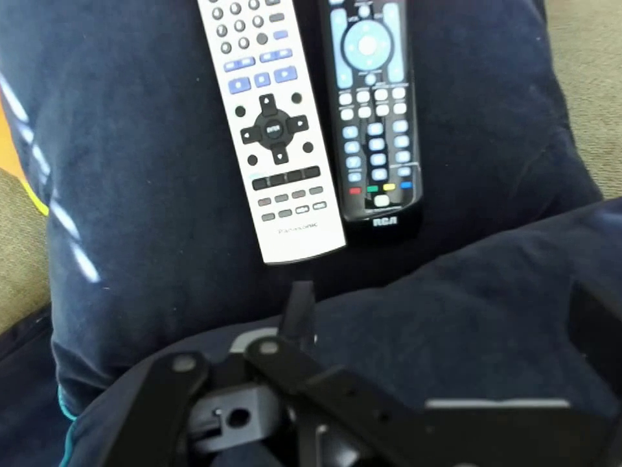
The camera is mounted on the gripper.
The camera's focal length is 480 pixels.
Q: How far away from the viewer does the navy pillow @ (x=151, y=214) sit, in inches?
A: About 11.6 in from the camera.
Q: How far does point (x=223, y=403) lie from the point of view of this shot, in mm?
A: Somewhere near 111 mm.
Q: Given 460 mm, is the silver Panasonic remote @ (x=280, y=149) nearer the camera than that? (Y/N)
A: Y
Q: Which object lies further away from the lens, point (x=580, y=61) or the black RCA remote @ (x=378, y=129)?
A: Point (x=580, y=61) is the farther one.
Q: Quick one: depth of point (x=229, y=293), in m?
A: Its depth is about 0.303 m.
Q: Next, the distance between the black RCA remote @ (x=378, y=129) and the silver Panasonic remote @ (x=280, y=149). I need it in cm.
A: Close to 5.6 cm.
